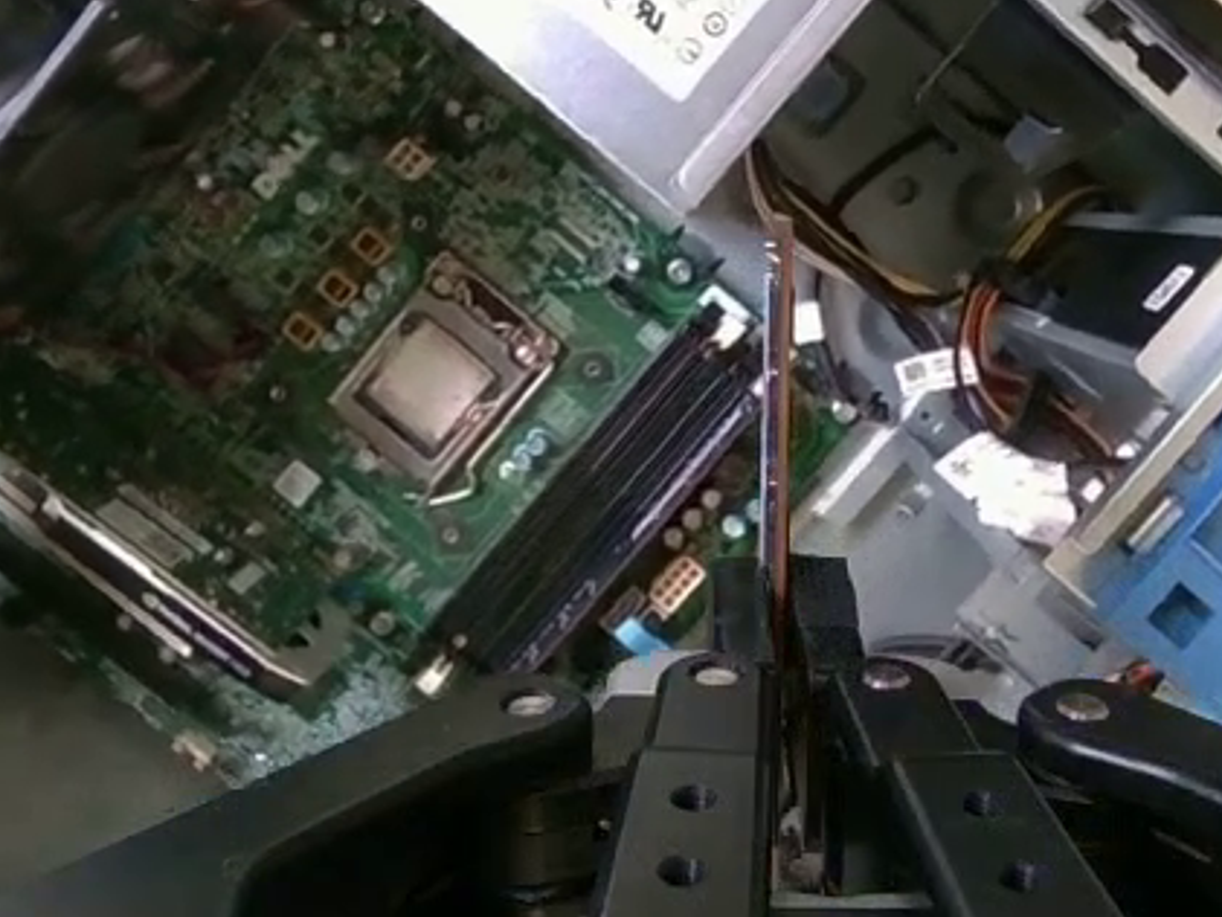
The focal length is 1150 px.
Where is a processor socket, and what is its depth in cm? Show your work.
Position in the image: (462, 352)
Edge pixels: (381, 455), (506, 298)
Size in the image = sqrt((506 - 381)^2 + (455 - 298)^2) = 201 px
Physical size ≈ 6.7 cm
Depth = focal length * physical size / size in the image = 1150 * 6.7 / 201 = 38.3 cm
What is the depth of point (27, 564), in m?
0.38
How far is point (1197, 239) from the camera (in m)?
0.26
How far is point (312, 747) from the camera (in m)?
0.40
